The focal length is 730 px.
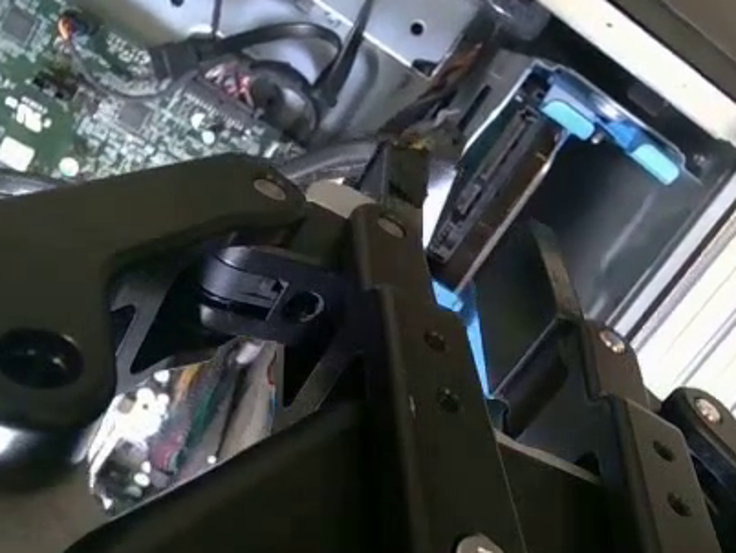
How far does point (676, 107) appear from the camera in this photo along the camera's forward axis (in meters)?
0.194

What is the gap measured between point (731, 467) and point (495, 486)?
4.9cm

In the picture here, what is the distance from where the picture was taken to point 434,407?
3.14 inches

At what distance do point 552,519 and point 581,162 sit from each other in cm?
25.1

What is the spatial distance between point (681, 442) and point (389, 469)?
0.045 meters

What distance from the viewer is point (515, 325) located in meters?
0.130

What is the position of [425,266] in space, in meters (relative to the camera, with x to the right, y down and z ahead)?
(0.009, -0.002, 0.109)

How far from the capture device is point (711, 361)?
16.38 inches

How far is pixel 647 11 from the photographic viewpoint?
0.607 feet

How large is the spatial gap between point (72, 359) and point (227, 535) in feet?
0.072

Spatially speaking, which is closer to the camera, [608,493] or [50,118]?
[608,493]

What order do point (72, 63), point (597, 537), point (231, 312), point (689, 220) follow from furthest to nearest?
1. point (72, 63)
2. point (689, 220)
3. point (231, 312)
4. point (597, 537)

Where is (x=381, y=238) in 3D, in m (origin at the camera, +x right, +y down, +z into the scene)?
(0.002, -0.006, 0.112)

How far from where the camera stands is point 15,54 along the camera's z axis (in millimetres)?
328

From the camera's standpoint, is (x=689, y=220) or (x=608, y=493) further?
(x=689, y=220)

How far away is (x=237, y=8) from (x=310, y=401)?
274 mm

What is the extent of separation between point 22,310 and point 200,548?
28mm

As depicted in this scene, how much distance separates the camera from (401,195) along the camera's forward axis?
0.135 metres

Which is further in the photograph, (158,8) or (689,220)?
(158,8)

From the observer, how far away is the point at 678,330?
0.408 m

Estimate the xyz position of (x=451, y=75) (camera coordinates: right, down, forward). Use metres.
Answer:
(0.031, -0.075, 0.266)

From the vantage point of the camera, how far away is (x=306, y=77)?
1.101 feet

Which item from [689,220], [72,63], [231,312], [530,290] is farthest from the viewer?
[72,63]
